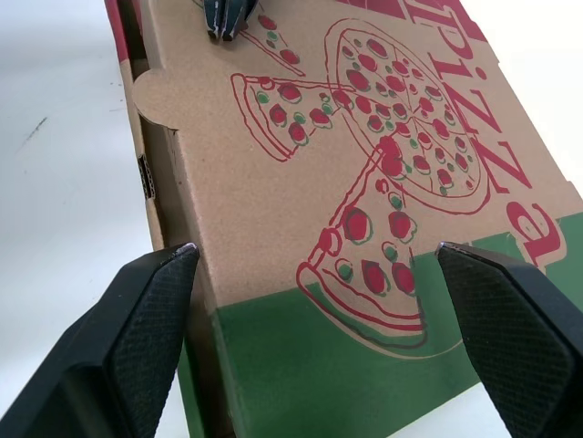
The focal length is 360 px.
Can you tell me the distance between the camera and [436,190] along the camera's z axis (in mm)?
144

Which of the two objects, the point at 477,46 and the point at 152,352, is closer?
the point at 152,352

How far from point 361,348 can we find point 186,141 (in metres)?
0.076

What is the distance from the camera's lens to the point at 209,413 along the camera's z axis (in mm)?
96

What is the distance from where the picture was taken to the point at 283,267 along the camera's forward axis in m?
0.099

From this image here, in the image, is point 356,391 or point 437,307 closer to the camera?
point 356,391

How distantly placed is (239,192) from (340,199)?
3.5 cm

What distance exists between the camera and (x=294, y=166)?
115 mm

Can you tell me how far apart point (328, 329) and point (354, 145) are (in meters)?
0.068

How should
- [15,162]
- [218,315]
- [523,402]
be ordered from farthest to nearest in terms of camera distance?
[15,162]
[218,315]
[523,402]

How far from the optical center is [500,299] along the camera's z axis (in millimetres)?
73

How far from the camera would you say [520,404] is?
0.218ft

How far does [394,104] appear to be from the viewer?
153 mm

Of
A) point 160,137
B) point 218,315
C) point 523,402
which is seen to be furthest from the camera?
point 160,137

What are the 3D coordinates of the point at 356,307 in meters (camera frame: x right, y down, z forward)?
(0.019, 0.026, 0.105)

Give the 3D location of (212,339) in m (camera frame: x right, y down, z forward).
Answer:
(-0.021, 0.031, 0.091)

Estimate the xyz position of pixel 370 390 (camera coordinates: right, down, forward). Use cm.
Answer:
(2.1, 4.6, 9.7)

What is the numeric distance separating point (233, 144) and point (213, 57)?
33mm

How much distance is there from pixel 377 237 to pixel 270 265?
0.041m

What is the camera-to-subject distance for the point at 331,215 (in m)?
0.114

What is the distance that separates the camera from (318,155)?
121 mm

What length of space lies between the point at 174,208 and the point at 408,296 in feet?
0.256
